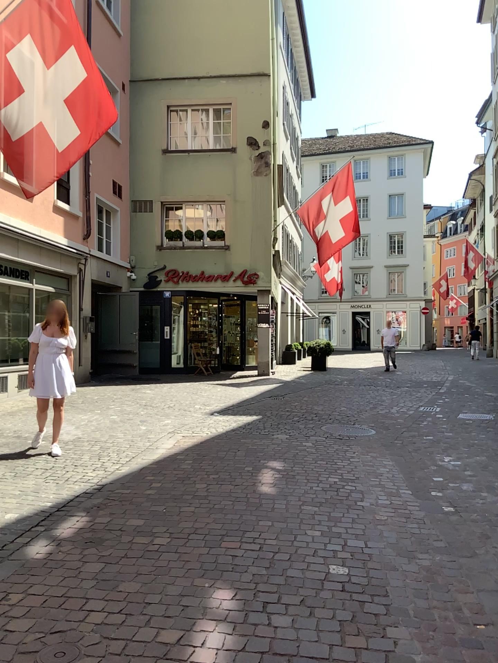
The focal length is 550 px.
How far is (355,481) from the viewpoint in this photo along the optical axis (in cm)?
473

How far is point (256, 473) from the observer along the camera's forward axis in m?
4.91

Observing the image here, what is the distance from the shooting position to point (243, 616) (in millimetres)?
2590

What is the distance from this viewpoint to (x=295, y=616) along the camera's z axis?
2.60 metres

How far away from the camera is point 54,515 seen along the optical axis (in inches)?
157

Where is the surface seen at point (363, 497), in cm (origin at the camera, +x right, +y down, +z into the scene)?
(89, 133, 437)

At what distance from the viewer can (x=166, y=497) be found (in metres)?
4.34

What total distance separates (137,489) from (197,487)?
49 centimetres

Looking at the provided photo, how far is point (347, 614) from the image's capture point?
2.63 m

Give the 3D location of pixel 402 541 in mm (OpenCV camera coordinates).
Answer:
(978, 1365, 3555)

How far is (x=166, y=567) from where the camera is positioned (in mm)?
3123

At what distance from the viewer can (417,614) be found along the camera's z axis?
8.73 feet

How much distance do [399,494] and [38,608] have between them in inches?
112

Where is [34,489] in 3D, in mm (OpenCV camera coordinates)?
(-1779, 1317, 4543)

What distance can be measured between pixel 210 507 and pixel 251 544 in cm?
72
